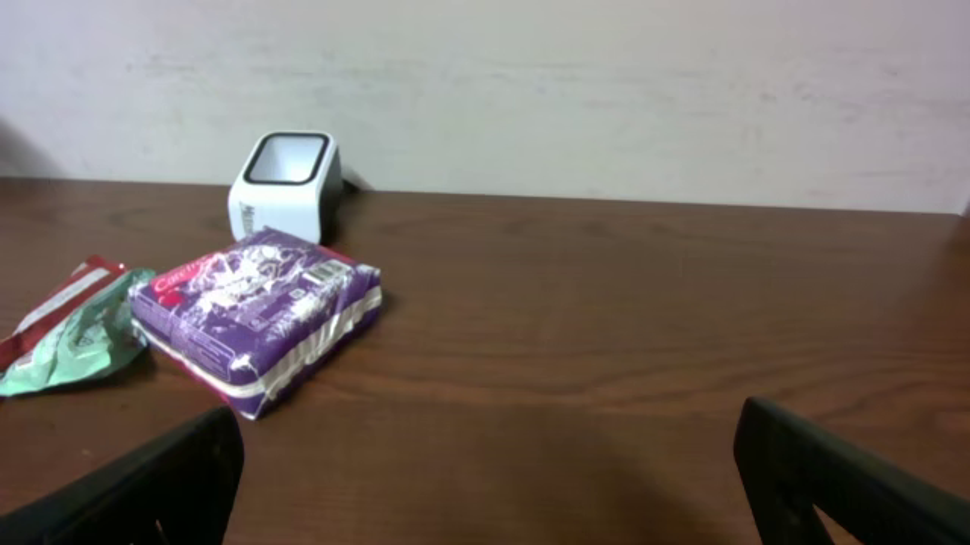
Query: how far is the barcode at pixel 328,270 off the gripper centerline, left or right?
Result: Left: 0.108 m.
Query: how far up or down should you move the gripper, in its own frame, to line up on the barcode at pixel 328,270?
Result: Down: 0.072 m.
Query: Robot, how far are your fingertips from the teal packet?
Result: 0.318 m.
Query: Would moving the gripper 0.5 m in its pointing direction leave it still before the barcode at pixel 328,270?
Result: No.
